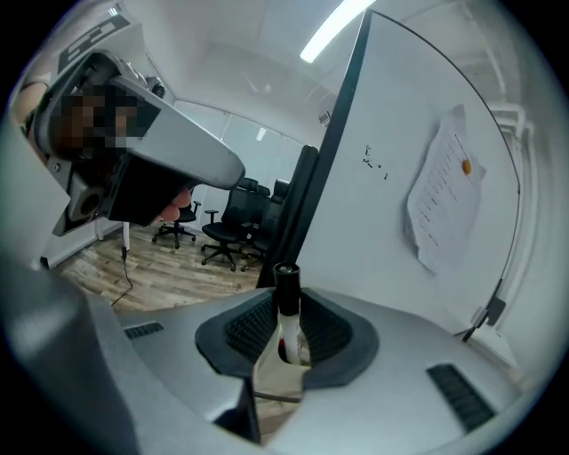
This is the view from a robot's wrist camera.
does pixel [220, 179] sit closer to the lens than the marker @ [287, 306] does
yes
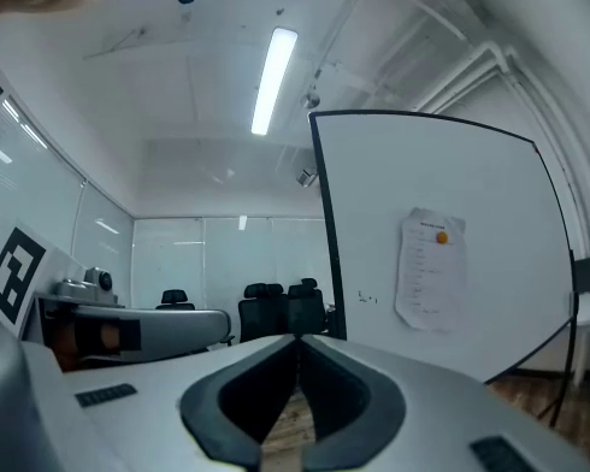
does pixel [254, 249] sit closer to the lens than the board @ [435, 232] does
no
